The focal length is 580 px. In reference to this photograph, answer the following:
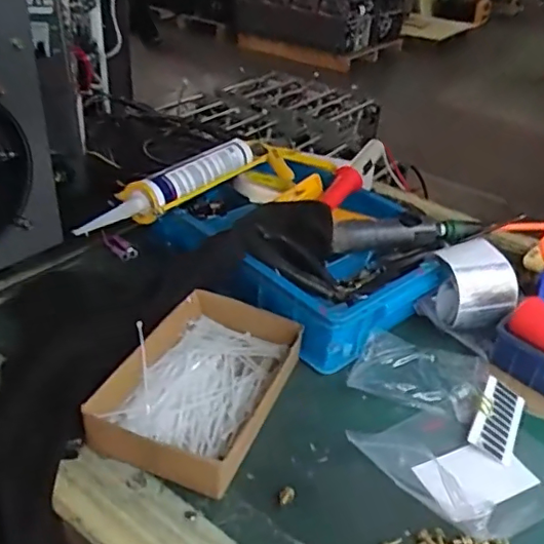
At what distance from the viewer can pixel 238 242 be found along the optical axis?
709 millimetres

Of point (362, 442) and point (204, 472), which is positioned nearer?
point (204, 472)

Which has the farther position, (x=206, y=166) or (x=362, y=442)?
(x=206, y=166)

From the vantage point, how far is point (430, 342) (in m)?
0.705

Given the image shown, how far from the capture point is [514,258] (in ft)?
2.976

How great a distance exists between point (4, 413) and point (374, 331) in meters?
0.397

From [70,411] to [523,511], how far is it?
42.0 cm

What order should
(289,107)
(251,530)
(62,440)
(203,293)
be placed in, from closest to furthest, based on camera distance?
(251,530) < (62,440) < (203,293) < (289,107)

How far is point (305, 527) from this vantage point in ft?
1.603

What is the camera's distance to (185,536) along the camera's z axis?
18.53 inches

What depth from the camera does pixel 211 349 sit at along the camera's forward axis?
2.082 feet

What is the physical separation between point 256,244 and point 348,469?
11.32 inches

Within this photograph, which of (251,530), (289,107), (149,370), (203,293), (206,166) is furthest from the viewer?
(289,107)

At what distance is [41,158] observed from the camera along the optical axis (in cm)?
69.3

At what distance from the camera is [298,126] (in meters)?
2.490

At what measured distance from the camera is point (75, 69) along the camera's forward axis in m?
0.962

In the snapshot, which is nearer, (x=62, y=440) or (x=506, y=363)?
(x=62, y=440)

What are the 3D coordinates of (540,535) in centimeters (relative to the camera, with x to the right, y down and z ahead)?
(22.8, 22.3, 49.0)

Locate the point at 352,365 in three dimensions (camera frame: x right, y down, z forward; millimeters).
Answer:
(90, 104, 641)

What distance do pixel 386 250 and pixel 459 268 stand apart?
103 millimetres

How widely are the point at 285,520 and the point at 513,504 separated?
0.677 ft

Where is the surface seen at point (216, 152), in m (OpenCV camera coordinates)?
(-0.078, -0.166, 0.803)

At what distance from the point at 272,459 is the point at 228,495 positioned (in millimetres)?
55
